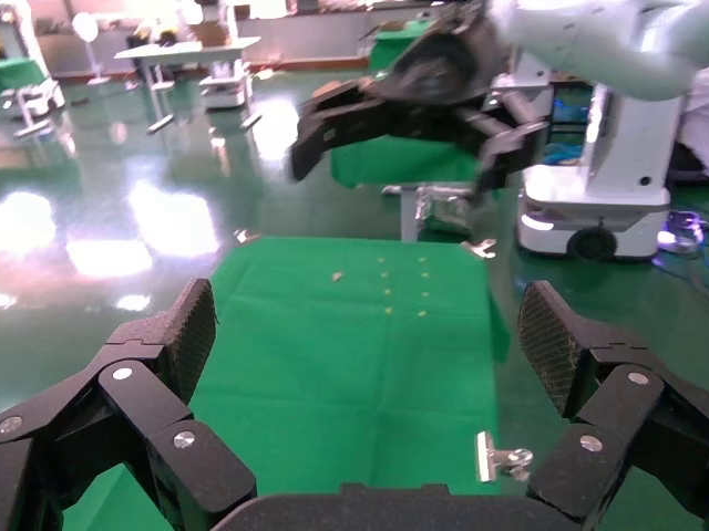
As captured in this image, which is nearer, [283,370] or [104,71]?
[283,370]

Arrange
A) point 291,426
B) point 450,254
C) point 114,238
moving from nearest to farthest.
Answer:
1. point 291,426
2. point 450,254
3. point 114,238

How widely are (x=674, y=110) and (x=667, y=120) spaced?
1.39 inches

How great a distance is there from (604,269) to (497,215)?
1.950 ft

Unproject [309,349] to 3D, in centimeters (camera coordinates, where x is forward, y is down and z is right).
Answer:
(81.9, 14.3, -7.7)

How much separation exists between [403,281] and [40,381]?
140.2 cm

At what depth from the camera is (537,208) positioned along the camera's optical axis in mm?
1980

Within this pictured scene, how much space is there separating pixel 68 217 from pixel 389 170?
2.050 metres

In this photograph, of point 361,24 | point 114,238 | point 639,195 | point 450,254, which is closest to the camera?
point 450,254

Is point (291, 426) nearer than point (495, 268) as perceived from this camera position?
Yes

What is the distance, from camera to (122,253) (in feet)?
7.700

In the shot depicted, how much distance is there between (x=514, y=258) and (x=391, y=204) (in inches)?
38.15

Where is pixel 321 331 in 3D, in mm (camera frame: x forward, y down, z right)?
(856, 117, -58)

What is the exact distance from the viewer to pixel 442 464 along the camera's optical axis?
2.054ft

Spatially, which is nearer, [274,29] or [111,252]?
[111,252]

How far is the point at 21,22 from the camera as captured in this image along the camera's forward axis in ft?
14.478

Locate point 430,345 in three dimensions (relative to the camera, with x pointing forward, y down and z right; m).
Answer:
(0.813, 0.135, 0.127)

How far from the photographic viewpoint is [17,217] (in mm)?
2660

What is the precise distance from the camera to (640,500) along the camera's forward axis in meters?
1.071

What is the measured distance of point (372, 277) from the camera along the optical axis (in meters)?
0.995

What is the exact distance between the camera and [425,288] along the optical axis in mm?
953

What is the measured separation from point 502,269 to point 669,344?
642 mm

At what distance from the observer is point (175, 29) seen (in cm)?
450.2
